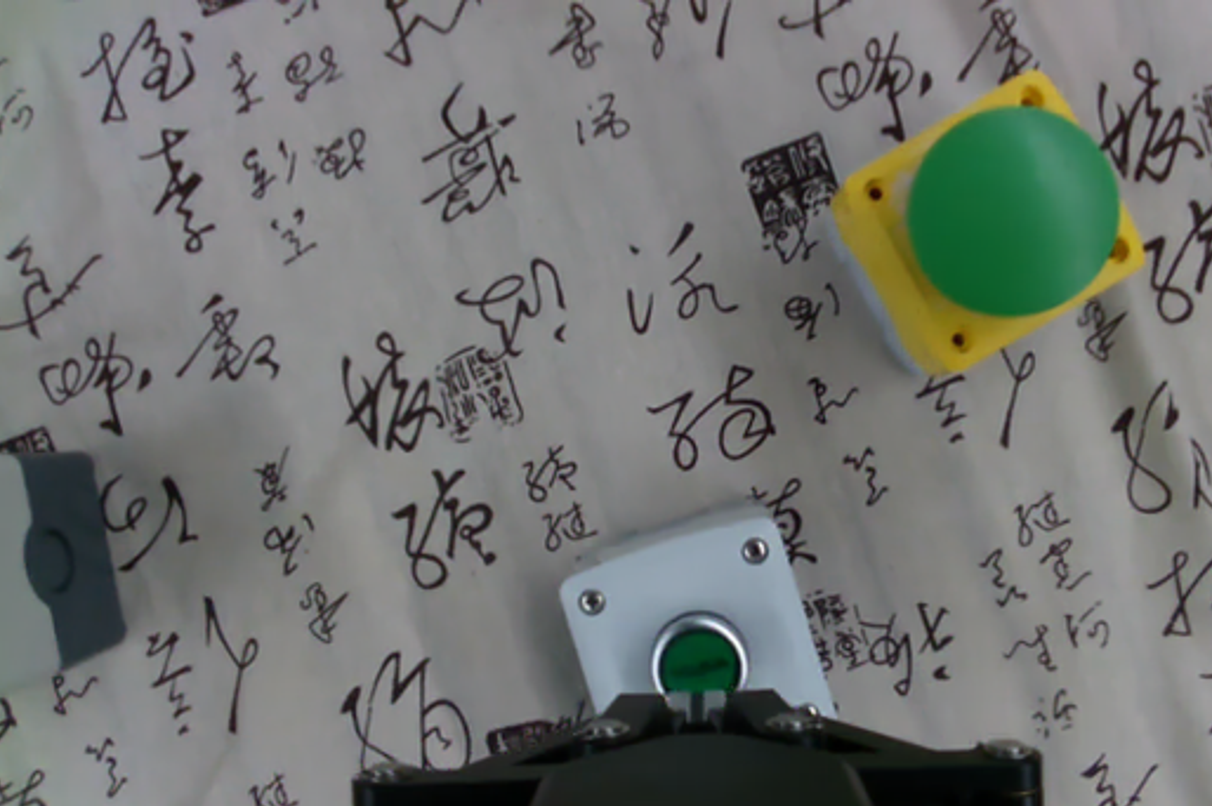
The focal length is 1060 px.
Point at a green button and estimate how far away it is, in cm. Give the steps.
Position in the image: (1012, 208)
Edges: (917, 259), (1107, 164)
Size in pixels = √((1107 - 917)² + (259 - 164)²) = 212 px
Actual size ≈ 5.9 cm
Depth = focal length · actual size / size in pixels = 1060 · 5.9 / 212 = 29.5 cm
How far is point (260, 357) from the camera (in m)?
0.39
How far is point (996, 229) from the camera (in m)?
0.30
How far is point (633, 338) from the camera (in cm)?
38.9
